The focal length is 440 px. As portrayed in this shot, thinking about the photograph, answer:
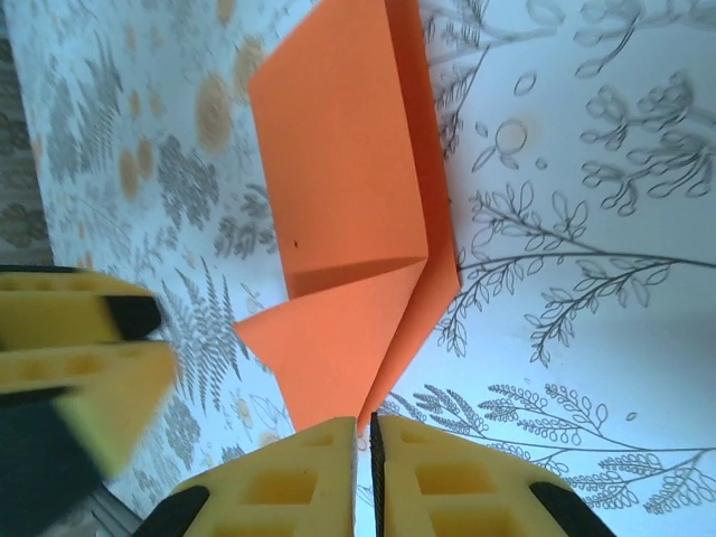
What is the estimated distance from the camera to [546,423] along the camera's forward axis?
12.5 cm

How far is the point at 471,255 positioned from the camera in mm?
134

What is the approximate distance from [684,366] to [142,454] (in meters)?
0.462

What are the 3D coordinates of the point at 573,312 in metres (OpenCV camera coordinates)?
(0.056, 0.012, 0.115)

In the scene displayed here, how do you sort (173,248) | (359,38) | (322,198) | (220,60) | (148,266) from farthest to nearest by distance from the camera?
(148,266) → (173,248) → (220,60) → (322,198) → (359,38)

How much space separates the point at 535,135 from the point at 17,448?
15.9 cm

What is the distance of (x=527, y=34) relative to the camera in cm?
11.3

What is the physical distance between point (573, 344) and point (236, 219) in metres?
0.174

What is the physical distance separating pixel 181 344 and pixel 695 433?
29.4 centimetres

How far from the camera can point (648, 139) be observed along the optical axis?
0.321 feet

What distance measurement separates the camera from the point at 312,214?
0.185m

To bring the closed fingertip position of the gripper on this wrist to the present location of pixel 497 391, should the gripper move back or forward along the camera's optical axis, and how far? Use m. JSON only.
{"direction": "forward", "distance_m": 0.041}

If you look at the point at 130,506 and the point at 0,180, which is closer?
the point at 130,506

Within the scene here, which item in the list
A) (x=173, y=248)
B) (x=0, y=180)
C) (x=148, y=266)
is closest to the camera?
(x=173, y=248)

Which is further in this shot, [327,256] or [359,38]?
[327,256]

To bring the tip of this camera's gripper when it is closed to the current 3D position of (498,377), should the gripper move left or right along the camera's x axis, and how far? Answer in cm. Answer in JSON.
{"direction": "right", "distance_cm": 4.1}

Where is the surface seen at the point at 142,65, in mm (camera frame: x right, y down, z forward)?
(-147, -137, 291)

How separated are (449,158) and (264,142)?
0.101 m

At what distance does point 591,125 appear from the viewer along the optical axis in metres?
0.106

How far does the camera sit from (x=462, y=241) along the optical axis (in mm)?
136

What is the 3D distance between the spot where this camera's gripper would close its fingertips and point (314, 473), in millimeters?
27

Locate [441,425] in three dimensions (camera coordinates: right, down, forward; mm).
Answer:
(28, 55, 152)

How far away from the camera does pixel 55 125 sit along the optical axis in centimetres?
48.7

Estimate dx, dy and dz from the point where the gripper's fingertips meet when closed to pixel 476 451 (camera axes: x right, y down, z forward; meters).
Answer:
(0.018, -0.005, -0.022)

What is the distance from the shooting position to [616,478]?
0.370 feet

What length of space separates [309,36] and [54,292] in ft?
0.446

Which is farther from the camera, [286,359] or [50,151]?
[50,151]
